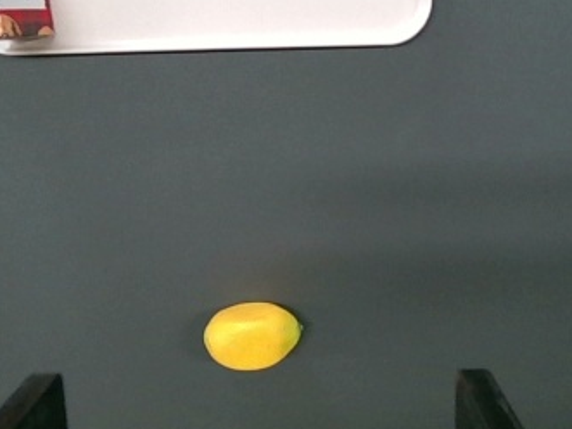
Input: What depth would a depth sensor at the camera report for the yellow lemon-like fruit @ (251, 336)?
Output: 58.7 centimetres.
Input: Measure the straight-line distance from the spot at (44, 281) to the yellow lemon-like fruit @ (251, 336).
Output: 19.7 centimetres.
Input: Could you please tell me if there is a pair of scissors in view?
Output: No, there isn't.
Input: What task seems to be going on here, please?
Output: The gripper seems to be getting ready to pick up the yellow lemon-like fruit.
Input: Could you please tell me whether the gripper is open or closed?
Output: It is open.
Input: Find the distance between the spot at (263, 4) and the spot at (279, 198).
Output: 16.5 centimetres.
Input: How far is the spot at (406, 395) located from the spot at (75, 313)?
Output: 31.7 centimetres.
